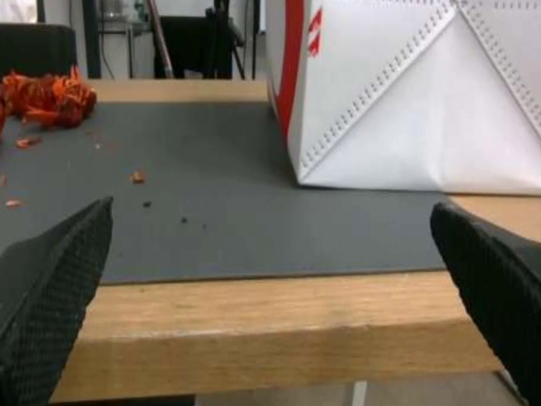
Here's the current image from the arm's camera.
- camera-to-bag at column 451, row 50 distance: 0.240 meters
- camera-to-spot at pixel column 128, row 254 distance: 0.179 meters
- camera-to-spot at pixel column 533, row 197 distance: 0.263 meters
